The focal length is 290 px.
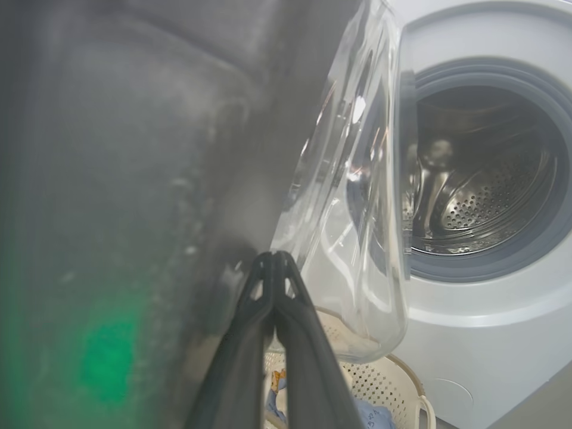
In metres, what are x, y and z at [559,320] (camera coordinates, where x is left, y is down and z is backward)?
(-0.410, 0.160, -0.435)

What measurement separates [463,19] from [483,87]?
9.2cm

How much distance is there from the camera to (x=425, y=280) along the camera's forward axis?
0.513 m

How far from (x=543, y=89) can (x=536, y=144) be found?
7.1 centimetres

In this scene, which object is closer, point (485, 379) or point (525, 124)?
point (525, 124)

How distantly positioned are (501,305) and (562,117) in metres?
0.291

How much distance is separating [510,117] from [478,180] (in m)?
0.099

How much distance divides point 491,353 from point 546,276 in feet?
0.518

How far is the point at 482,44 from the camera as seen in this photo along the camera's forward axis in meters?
0.372

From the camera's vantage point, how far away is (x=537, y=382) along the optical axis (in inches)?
18.87

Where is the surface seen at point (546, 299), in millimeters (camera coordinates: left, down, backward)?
(-392, 128, -441)

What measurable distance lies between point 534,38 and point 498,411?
23.73 inches

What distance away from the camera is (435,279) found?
0.503 meters

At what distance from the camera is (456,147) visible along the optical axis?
44.4 cm

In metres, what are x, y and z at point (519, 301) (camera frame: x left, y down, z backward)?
(-0.365, 0.137, -0.461)

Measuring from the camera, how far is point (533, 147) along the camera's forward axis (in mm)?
394

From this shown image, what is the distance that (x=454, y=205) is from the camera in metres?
0.477

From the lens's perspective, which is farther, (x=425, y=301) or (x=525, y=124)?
(x=425, y=301)

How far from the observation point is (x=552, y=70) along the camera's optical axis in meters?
0.347

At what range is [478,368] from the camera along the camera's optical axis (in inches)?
20.16

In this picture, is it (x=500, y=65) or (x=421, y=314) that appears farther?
(x=421, y=314)
